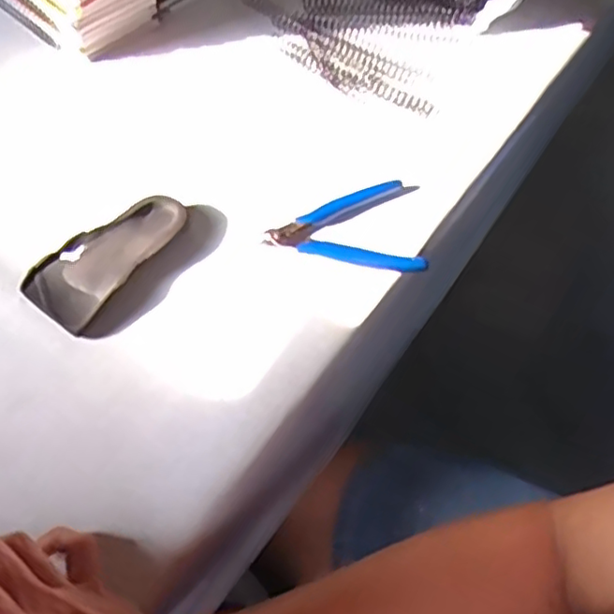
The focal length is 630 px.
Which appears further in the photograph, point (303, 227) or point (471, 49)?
point (471, 49)

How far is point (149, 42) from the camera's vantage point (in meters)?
0.593

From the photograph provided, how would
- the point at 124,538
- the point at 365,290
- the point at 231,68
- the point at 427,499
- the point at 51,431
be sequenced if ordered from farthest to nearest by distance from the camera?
1. the point at 231,68
2. the point at 427,499
3. the point at 365,290
4. the point at 51,431
5. the point at 124,538

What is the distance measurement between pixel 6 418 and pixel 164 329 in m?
0.108

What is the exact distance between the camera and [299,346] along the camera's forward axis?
42.0cm

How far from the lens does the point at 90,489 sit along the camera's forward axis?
1.189 ft

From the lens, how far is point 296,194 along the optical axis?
64.9 centimetres

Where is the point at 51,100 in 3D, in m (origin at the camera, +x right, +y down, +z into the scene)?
(-0.216, -0.175, 0.536)

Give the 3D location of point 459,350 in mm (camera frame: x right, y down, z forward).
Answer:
(358, 102, 1491)

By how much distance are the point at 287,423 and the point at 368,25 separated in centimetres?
39.4

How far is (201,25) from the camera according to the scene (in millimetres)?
591

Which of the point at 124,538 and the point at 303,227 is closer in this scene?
the point at 124,538

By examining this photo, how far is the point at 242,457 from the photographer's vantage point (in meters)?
0.374

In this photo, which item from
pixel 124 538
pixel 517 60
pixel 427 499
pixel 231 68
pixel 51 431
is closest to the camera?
pixel 124 538

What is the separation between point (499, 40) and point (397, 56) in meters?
0.114

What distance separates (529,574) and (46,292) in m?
0.333

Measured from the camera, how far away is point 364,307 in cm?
43.5

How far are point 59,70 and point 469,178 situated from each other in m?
0.604

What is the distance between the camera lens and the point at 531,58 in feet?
2.208

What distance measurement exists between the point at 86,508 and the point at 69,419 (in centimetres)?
5.6

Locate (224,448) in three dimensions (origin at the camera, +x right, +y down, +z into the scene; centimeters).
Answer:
(-4.9, 8.4, 37.4)

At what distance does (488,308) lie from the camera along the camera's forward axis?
1368 millimetres
